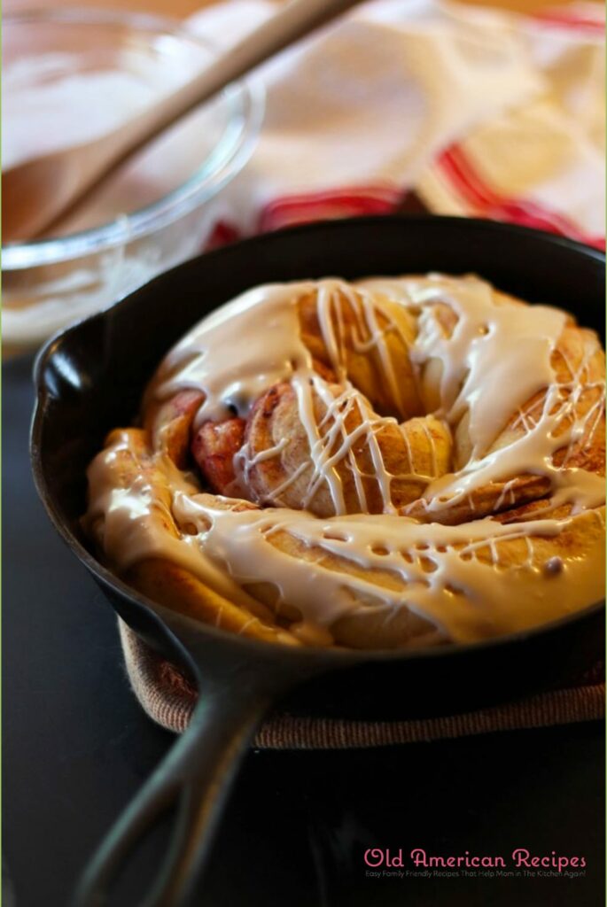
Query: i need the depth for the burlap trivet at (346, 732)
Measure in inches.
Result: 23.0 in.
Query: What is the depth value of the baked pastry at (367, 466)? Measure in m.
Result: 0.599 m.
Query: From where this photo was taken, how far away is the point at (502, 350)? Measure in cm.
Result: 63.5 cm.
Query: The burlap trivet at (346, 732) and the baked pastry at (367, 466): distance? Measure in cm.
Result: 10.3 cm.
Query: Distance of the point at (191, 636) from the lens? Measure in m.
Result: 0.515 m.
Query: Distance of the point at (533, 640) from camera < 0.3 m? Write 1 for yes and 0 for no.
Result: 0
